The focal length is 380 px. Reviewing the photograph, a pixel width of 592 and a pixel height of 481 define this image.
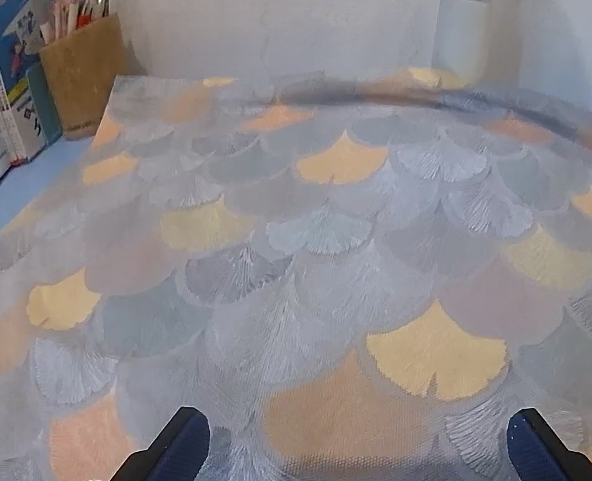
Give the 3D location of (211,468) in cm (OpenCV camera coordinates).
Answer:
(-3.1, 7.3, 10.9)

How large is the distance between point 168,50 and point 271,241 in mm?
330

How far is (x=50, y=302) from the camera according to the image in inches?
6.95

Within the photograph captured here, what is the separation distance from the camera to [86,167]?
0.297m

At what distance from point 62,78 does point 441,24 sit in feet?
1.173

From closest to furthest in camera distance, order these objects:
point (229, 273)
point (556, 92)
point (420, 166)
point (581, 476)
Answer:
point (581, 476) → point (229, 273) → point (420, 166) → point (556, 92)

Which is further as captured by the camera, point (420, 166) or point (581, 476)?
point (420, 166)

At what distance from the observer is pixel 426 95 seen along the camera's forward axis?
0.267 m

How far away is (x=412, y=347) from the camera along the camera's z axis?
13.9 cm

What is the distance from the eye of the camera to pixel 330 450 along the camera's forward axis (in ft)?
0.363

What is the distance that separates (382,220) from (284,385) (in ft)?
0.342

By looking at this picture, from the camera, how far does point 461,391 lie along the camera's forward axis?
0.121 metres

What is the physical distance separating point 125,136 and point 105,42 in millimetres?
115

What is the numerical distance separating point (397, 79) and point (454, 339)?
21.1 centimetres

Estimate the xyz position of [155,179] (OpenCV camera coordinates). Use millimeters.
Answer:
(-100, -45, 258)

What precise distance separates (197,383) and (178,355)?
0.016 metres

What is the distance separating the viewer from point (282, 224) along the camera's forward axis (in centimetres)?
20.2

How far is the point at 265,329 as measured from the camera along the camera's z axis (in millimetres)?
151

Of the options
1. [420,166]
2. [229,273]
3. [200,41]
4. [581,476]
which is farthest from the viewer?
[200,41]

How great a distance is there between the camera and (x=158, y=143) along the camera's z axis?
304 mm

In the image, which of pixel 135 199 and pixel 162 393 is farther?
pixel 135 199

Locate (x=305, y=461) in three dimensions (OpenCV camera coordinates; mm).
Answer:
(1, 70, 108)

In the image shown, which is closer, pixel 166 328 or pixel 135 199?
pixel 166 328
